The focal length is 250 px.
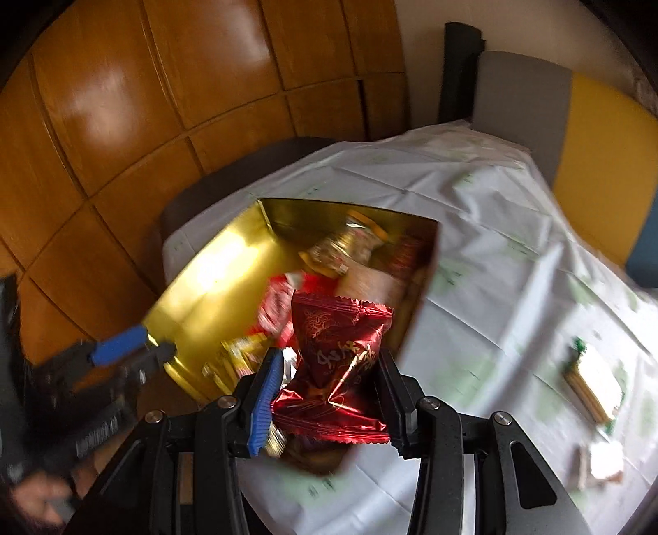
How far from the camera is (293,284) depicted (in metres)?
0.29

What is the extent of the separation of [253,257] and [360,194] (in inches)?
8.23

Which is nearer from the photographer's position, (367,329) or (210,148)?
(367,329)

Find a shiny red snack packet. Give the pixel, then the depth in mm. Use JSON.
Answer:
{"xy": [341, 354], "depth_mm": 99}

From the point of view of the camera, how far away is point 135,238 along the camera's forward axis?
26.31 inches

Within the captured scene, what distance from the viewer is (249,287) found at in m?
0.32

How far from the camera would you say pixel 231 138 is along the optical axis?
71.5cm

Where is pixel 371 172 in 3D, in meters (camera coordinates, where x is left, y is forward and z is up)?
(-0.086, 0.456, 0.227)

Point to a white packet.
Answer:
[604,457]

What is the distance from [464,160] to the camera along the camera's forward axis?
1.493 feet

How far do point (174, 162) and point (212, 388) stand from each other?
0.75 metres

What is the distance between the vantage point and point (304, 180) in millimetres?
495

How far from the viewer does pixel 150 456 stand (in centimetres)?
4.7

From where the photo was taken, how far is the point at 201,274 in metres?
0.32

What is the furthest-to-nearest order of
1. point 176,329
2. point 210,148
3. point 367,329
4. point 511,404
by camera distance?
point 210,148 > point 176,329 > point 511,404 > point 367,329

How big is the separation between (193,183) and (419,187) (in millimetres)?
695

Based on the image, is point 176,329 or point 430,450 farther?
point 176,329

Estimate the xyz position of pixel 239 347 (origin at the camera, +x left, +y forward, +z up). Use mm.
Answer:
(81, 217, -55)

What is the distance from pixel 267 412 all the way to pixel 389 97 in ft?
4.61
